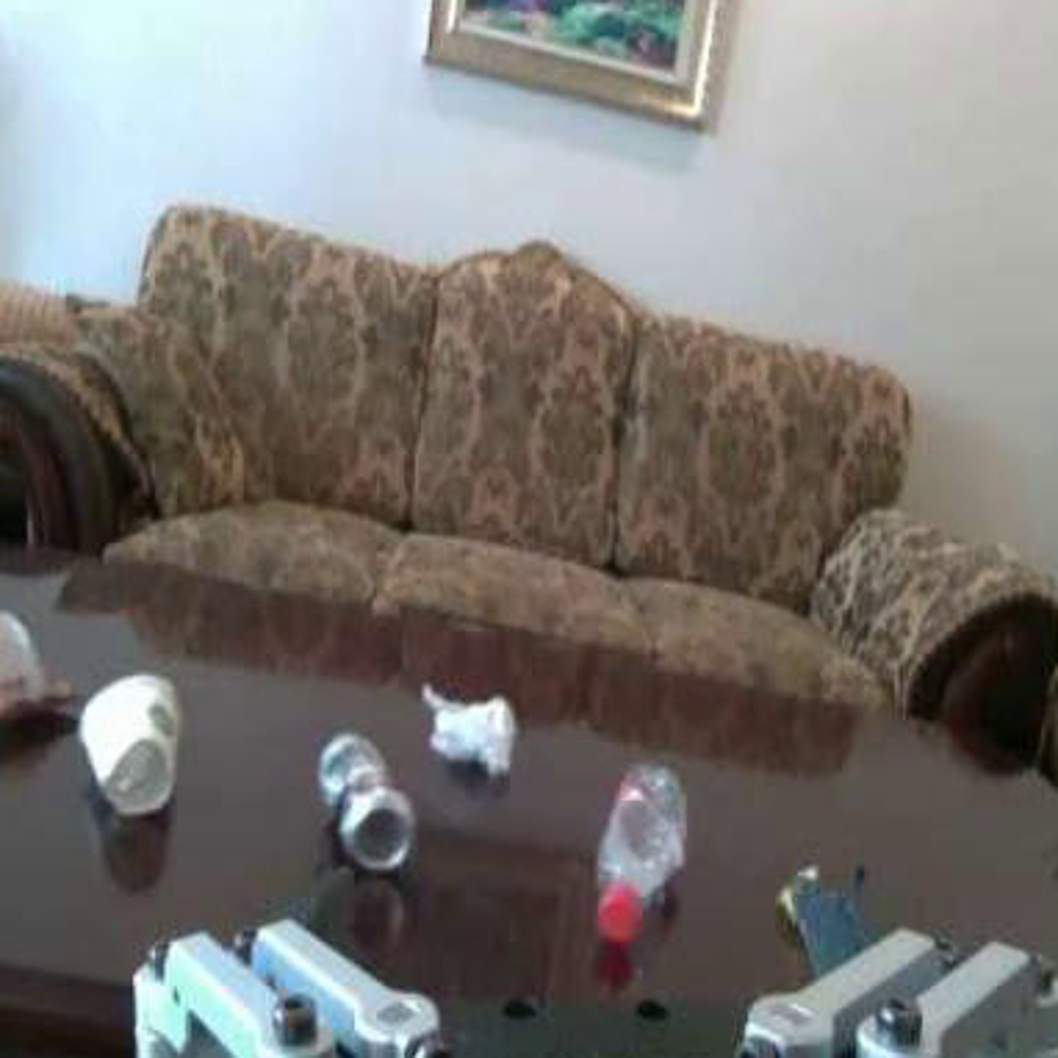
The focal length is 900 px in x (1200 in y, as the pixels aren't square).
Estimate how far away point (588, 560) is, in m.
2.400
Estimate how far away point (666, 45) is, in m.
2.566
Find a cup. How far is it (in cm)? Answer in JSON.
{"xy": [131, 724], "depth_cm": 77.0}
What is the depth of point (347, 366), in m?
2.352
